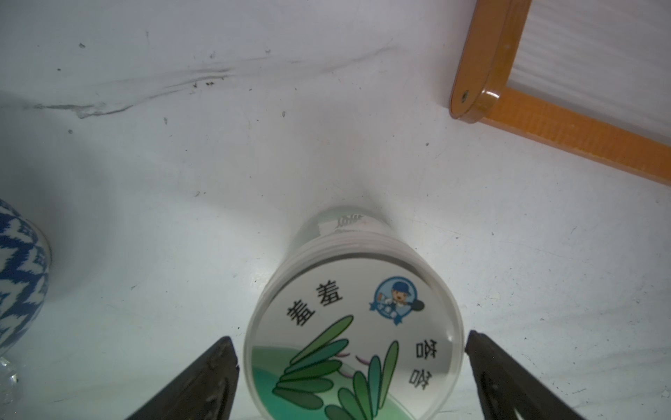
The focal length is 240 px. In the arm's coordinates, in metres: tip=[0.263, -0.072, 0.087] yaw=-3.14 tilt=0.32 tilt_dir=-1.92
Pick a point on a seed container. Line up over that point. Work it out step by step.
Seed container: pixel (354, 323)
Where the gripper would land: (347, 344)
Offset right in the image ≈ 0.002 m
Offset up in the image ≈ 0.015 m
Image right, in the arm's axes = (cos(yaw), sin(yaw)) = (cos(-3.14), sin(-3.14)) = (-1.000, -0.002)
Image up, in the arm's axes = (-sin(yaw), cos(yaw)) = (0.002, -1.000)
Move = offset right · image right + offset up · image up = 0.002 · (-1.000, -0.002) + 0.015 · (0.002, -1.000) = (-0.002, -0.015) m
Goal = tip + move = (0.263, -0.072) + (-0.002, -0.015) = (0.261, -0.087) m
Distance to move = √((-0.002)² + (-0.015)²) = 0.015 m
Lined up to begin with (within 0.02 m)? 0.015 < 0.02, so yes
